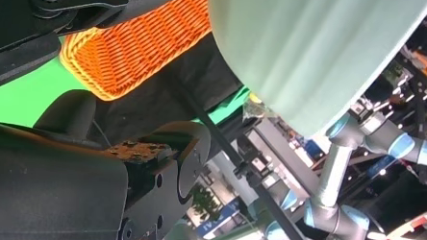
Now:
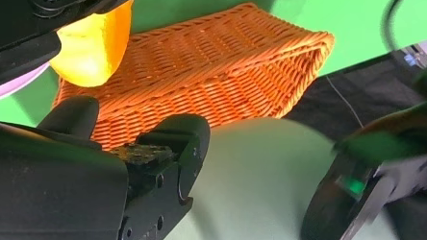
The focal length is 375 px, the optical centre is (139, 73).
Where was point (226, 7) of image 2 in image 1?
out of view
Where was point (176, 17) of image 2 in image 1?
out of view
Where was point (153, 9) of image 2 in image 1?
out of view
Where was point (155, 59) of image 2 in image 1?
out of view
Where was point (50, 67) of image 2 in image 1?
out of view
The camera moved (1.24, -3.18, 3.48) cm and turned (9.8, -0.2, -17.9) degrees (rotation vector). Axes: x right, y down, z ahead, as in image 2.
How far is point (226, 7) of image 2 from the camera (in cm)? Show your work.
In image 1: out of view, so can't triangulate
Estimated depth ≈ 38.7 cm
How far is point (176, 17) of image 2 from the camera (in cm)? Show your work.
In image 1: out of view, so can't triangulate
Estimated depth ≈ 37.1 cm
